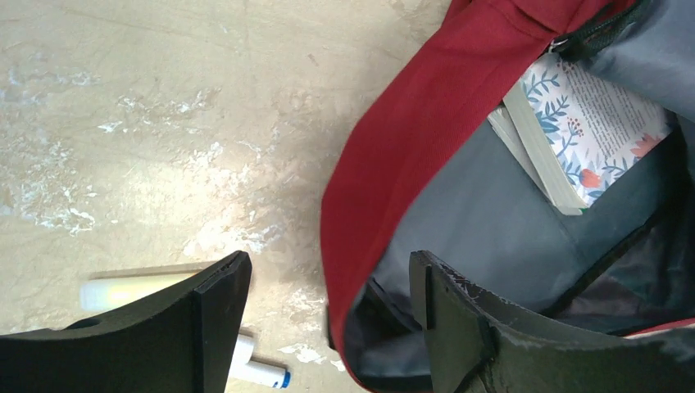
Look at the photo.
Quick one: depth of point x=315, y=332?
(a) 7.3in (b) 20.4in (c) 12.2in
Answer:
c
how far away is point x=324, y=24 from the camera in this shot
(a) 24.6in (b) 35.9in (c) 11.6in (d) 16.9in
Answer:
c
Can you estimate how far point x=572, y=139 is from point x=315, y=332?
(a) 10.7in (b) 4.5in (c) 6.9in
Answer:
a
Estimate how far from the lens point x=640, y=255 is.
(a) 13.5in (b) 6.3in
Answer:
a
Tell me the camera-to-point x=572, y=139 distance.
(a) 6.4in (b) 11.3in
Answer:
b
